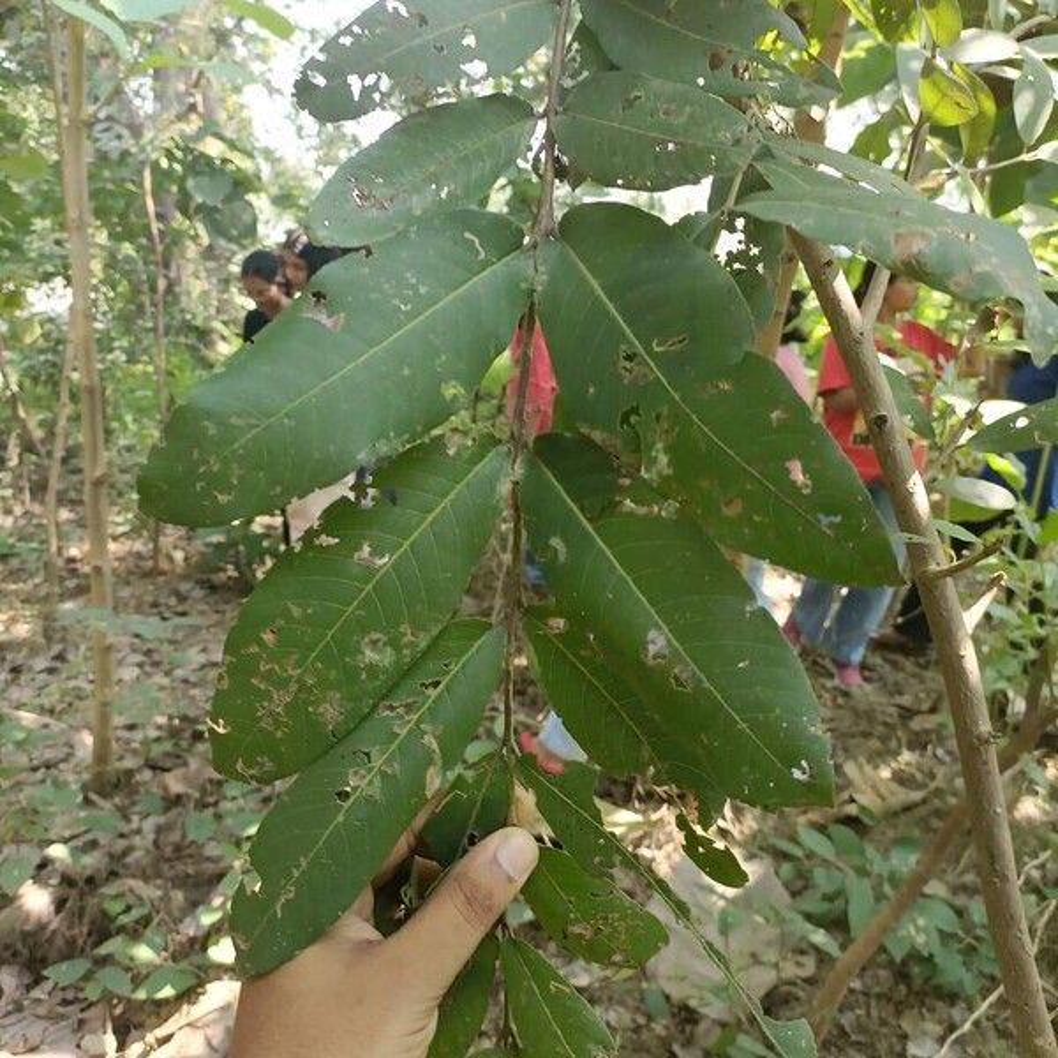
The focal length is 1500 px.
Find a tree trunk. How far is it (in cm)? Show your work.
Location: (89, 387)
Edge pixels: (67, 22), (104, 789)
Span in the image = √((104 - 67)² + (789 - 22)²) = 768 px
Real span ≈ 224.8 cm
Depth = focal length · real span / span in the image = 1500 · 224.8 / 768 = 439.1 cm
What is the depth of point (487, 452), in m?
2.297
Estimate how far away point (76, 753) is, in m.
5.789
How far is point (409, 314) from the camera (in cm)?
219.8
